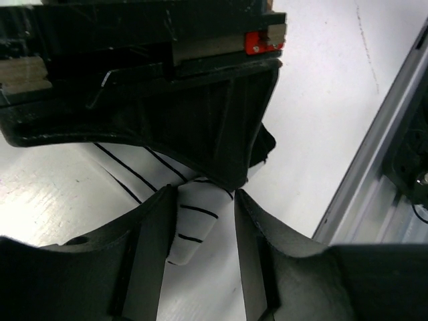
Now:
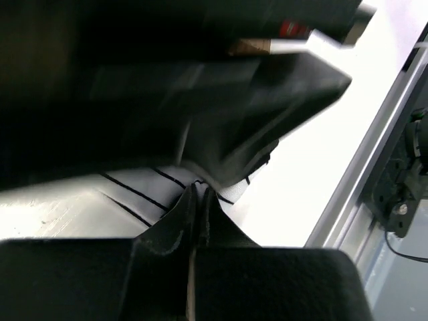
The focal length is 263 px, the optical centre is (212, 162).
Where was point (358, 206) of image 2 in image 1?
[378, 180]
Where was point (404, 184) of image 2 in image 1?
[426, 155]
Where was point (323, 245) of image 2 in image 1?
[344, 216]
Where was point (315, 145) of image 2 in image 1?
[326, 118]
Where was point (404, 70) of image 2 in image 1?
[416, 48]
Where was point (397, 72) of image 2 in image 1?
[409, 47]
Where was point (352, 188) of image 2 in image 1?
[370, 160]
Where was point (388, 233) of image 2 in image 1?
[416, 206]
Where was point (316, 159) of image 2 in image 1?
[329, 131]
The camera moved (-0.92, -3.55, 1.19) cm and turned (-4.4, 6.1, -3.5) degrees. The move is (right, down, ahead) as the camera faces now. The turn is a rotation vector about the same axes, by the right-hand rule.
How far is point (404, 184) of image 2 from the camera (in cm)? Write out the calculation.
In image 1: (426, 155)
Lens distortion: small
Without the rotation = (426, 155) rotated by (4.4, -6.1, 3.5) degrees = (384, 147)
Shift in y = 147 - 184 = -37 px
Pixels from centre = 147 - 162 = -15 px
Depth = (focal length * move down - pixels from centre * move ahead) / shift = (263 * (-3.55) - (-15) * 1.19) / (-37) = (-933.65 - (-17.85)) / (-37) = -915.8 / (-37) = 24.8 cm
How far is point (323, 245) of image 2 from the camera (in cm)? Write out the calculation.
In image 1: (344, 216)
Lens distortion: small
Without the rotation = (344, 216) rotated by (4.4, -6.1, 3.5) degrees = (306, 200)
Shift in y = 200 - 245 = -45 px
Pixels from centre = 200 - 162 = 38 px
Depth = (focal length * move down - pixels from centre * move ahead) / shift = (263 * (-3.55) - 38 * 1.19) / (-45) = (-933.65 - 45.22) / (-45) = -978.87 / (-45) = 21.8 cm
